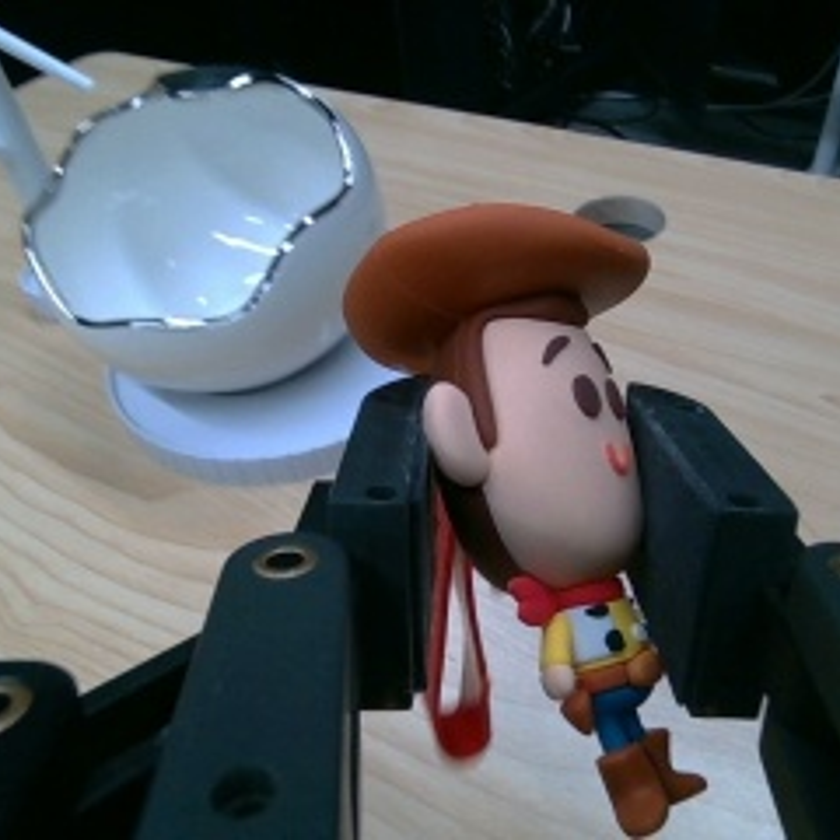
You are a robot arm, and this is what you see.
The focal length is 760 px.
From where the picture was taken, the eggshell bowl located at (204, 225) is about 0.354 meters away.
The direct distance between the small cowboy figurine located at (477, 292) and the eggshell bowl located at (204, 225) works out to 0.291 meters.
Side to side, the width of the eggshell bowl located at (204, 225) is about 0.126 meters.
